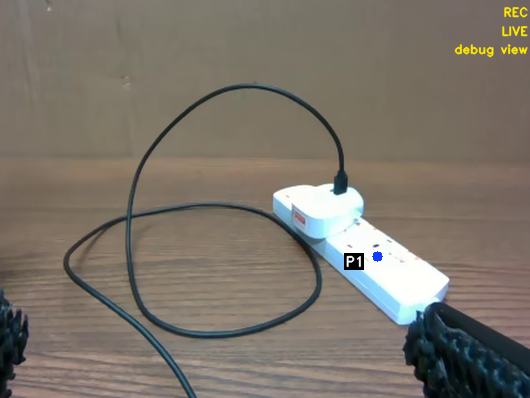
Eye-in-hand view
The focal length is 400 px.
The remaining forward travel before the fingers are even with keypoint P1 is 233 mm.
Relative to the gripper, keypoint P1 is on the right.
